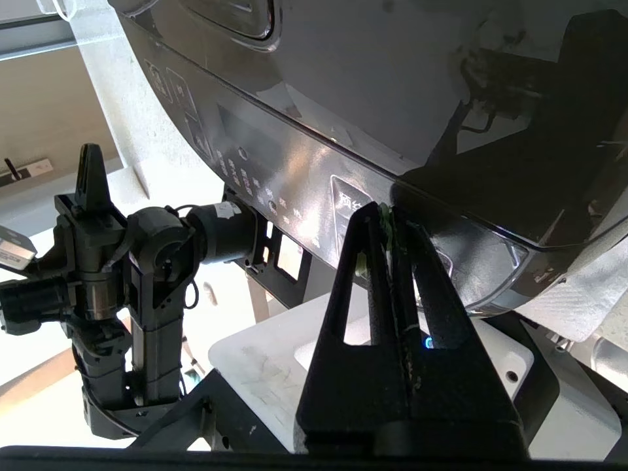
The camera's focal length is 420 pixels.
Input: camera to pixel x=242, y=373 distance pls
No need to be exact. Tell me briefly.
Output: Around 29 cm.
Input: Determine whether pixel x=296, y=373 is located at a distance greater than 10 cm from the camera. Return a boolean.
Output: True
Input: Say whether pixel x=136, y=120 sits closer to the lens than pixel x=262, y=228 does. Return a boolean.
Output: False
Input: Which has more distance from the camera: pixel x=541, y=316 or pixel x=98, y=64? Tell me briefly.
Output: Pixel x=98, y=64 is further.
